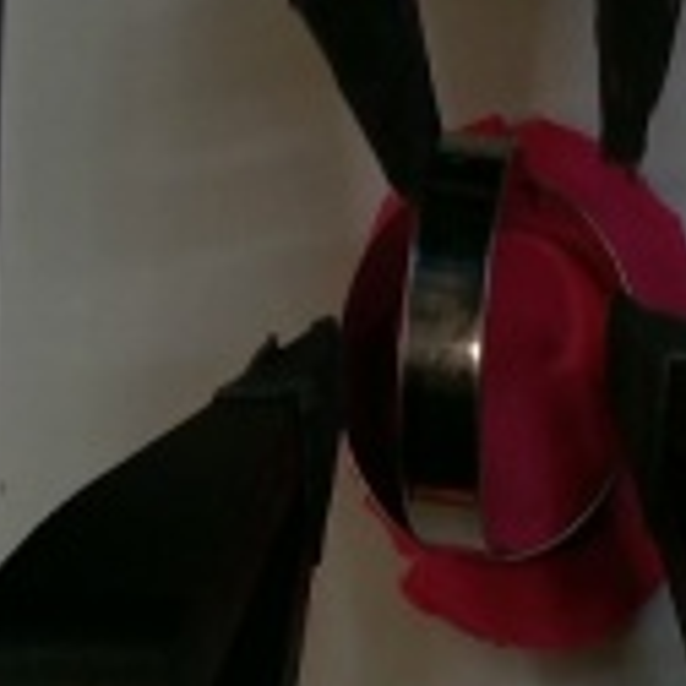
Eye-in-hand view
Need the farther of the point at (683, 470) and the point at (2, 394) from the camera.

point at (2, 394)

camera to the point at (89, 166) distance pls
In cm, please. Just the number.

23.4

Work out how far the point at (427, 378) is from the camera's viewpoint. In cm, please. Just the number.

13.7

Is the point at (19, 634) farther from the camera than the point at (149, 225)? Return a boolean.

False

Tell me how far into the scene the point at (62, 383) sits, measured from the camera. In cm, please. Just the number.

22.8

